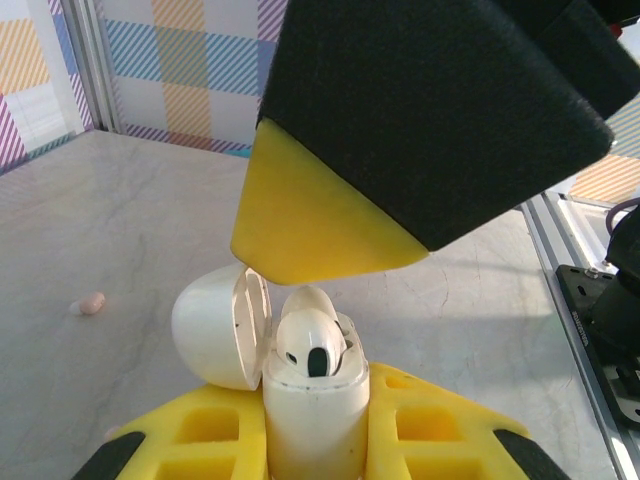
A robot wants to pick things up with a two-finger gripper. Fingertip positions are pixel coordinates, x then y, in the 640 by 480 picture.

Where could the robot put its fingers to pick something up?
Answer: [[61, 327], [116, 288]]

